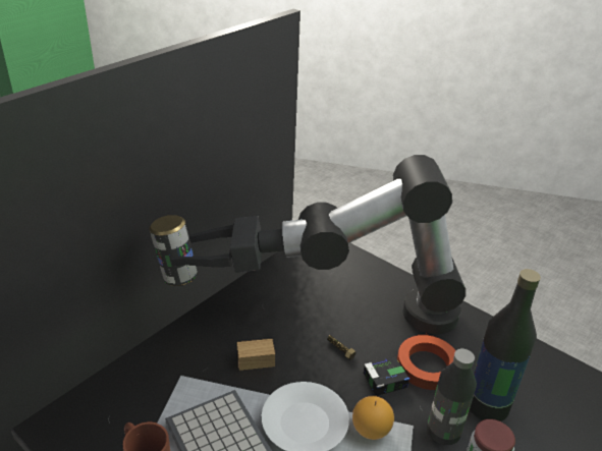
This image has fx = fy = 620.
Okay, the block at <256, 354> versus the bottle at <452, 399>: which one's closer to the camera?
=> The bottle.
depth of the mug at <145, 447>
=> About 94.8 centimetres.
Tell me the distance from the viewpoint to the box at <386, 376>.
=> About 111.9 centimetres.
What is the depth separation between point <304, 408> and point <330, 332>, the farther of the two?
=> About 16.3 centimetres.
